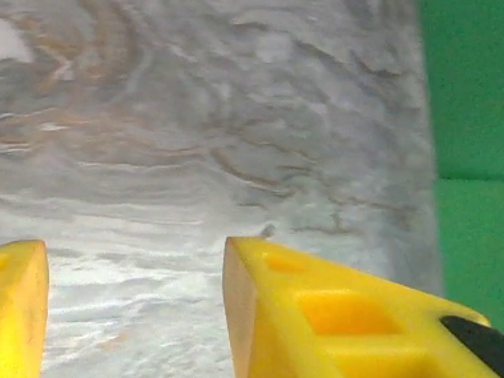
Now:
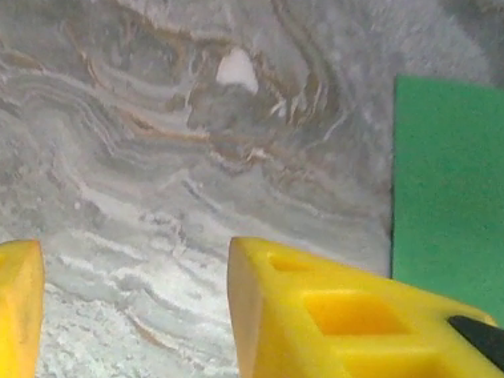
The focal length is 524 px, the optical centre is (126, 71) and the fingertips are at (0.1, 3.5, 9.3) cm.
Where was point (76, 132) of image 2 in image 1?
out of view
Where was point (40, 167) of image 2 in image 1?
out of view
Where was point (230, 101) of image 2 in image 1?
[0, 81]
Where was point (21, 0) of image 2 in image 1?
out of view
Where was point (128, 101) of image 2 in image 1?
out of view
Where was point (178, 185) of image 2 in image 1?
out of view
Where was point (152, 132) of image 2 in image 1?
out of view
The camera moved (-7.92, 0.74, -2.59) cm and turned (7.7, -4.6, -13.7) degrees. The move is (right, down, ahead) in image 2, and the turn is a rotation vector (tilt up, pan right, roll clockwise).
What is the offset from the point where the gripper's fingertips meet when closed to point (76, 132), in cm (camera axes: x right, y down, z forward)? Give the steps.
Same point in image 1: out of view, so can't triangulate
Depth ≈ 19.7 cm
Right of the camera = (x - centre x) × depth / focal length = (76 - 126) × 19.7 / 524 = -1.9 cm
Down from the camera = (y - centre y) × depth / focal length = (132 - 71) × 19.7 / 524 = 2.3 cm
Offset = (right, down, depth) - fingertips = (-1.9, 2.3, 19.7) - (0.1, 3.5, 9.3) = (-2.0, -1.2, 10.4) cm
Between the fingers? no
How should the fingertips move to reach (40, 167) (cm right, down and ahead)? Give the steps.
Same point in image 1: out of view, so can't triangulate
Depth ≈ 19.1 cm
Right of the camera = (x - centre x) × depth / focal length = (40 - 126) × 19.1 / 524 = -3.1 cm
Down from the camera = (y - centre y) × depth / focal length = (167 - 71) × 19.1 / 524 = 3.5 cm
Offset = (right, down, depth) - fingertips = (-3.1, 3.5, 19.1) - (0.1, 3.5, 9.3) = (-3.2, 0.0, 9.8) cm
Between the fingers? no
